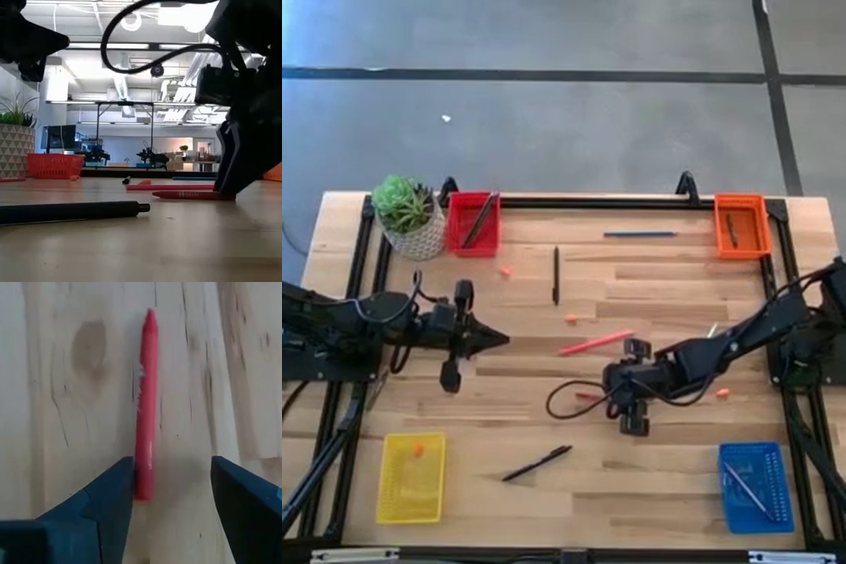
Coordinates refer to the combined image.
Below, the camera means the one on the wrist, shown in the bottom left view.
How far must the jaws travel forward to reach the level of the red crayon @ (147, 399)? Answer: 1.5 cm
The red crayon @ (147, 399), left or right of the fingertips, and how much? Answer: left by 1.3 cm
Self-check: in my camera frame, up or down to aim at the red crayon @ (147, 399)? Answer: up
